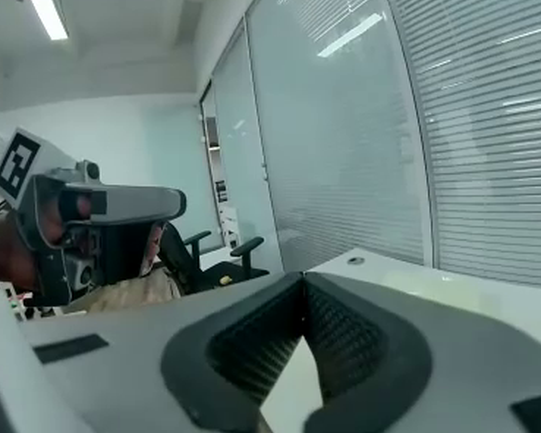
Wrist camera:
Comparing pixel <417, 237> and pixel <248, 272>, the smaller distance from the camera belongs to pixel <417, 237>.
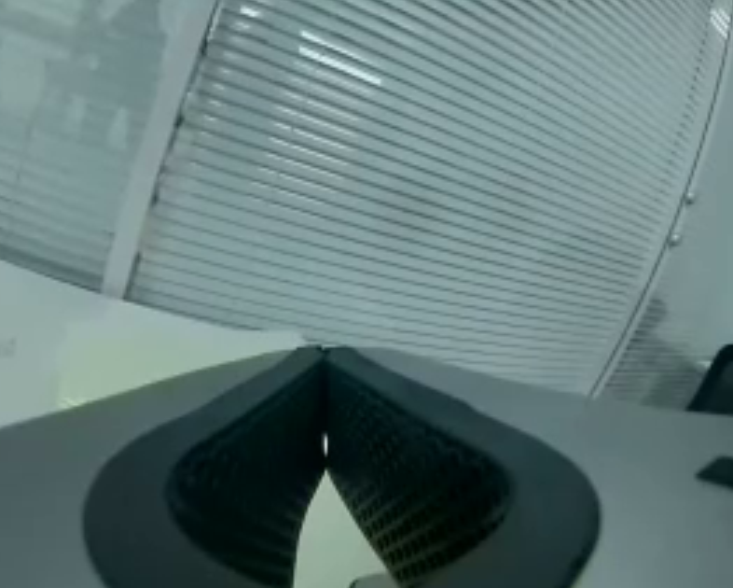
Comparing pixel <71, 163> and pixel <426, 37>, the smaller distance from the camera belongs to pixel <71, 163>.
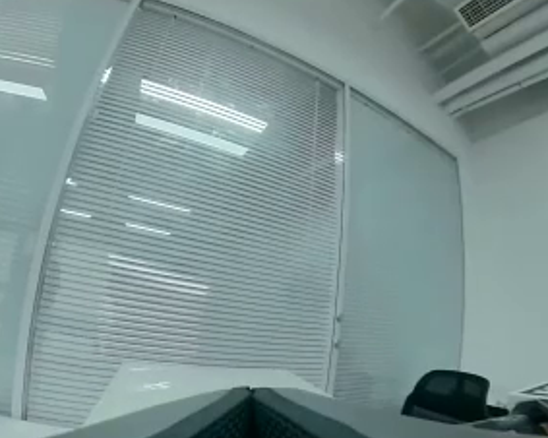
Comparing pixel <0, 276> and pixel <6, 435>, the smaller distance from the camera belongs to pixel <6, 435>.
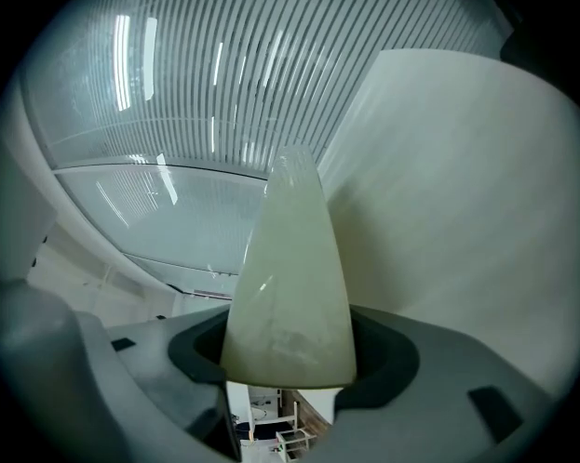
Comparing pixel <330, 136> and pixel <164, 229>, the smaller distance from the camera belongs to pixel <330, 136>.
